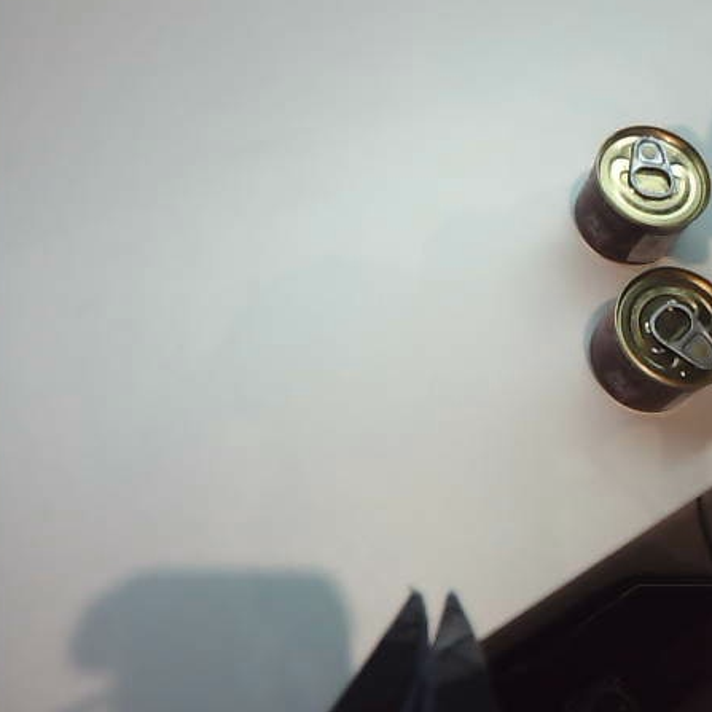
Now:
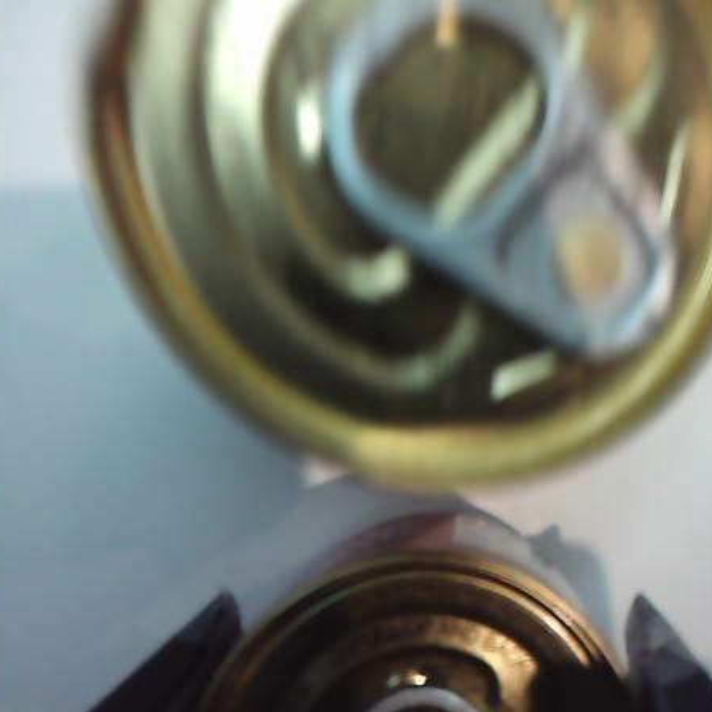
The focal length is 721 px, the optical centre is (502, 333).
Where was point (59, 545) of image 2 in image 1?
[530, 277]
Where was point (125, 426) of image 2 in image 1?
[553, 248]
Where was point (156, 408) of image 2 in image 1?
[563, 245]
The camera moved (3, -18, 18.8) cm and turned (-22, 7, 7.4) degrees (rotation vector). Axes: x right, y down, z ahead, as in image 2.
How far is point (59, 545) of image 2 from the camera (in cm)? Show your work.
Match in image 1: (530, 277)
Lens distortion: small
Without the rotation = (530, 277) rotated by (22, -7, -7.4) degrees = (411, -23)
Shift in y = -23 - 545 = -568 px
Pixels from centre = -23 - 333 = -356 px
Depth = (focal length · move down - pixels from centre · move ahead) / shift = (721 · (-18) - (-356) · 18.8) / (-568) = (-12978 - (-6692.8)) / (-568) = -6285.2 / (-568) = 11.1 cm
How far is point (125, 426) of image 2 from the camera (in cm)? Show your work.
Match in image 1: (553, 248)
Lens distortion: small
Without the rotation = (553, 248) rotated by (22, -7, -7.4) degrees = (432, -62)
Shift in y = -62 - 426 = -488 px
Pixels from centre = -62 - 333 = -395 px
Depth = (focal length · move down - pixels from centre · move ahead) / shift = (721 · (-18) - (-395) · 18.8) / (-488) = (-12978 - (-7426)) / (-488) = -5552 / (-488) = 11.4 cm
